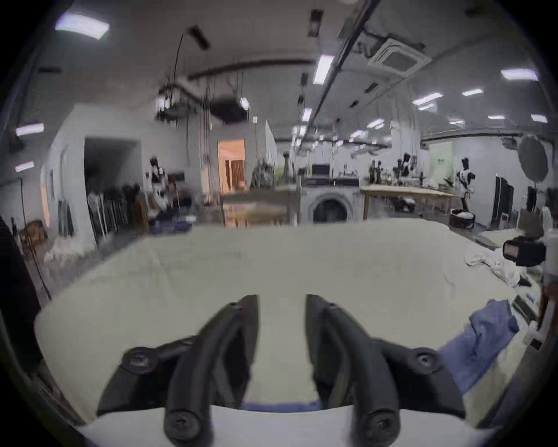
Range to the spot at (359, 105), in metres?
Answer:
~6.812 m.
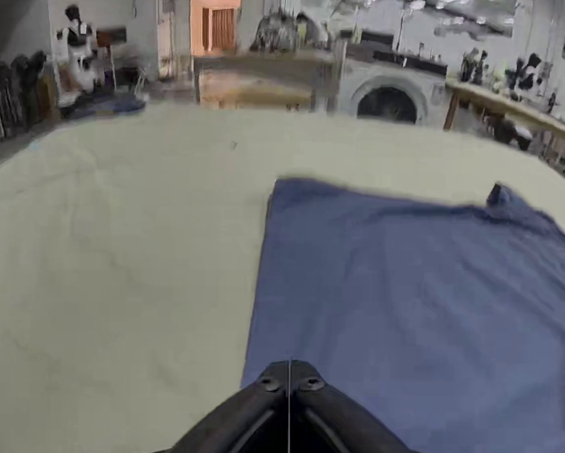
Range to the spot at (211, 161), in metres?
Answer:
~0.547 m.
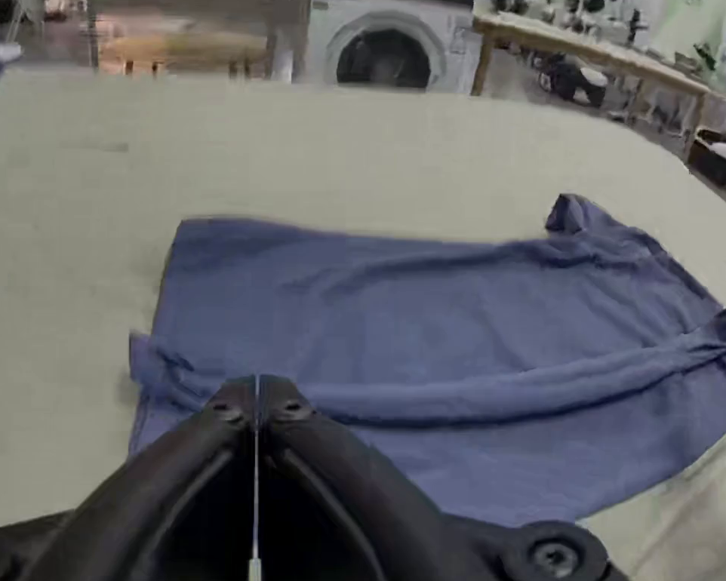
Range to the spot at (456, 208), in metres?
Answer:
~0.553 m.
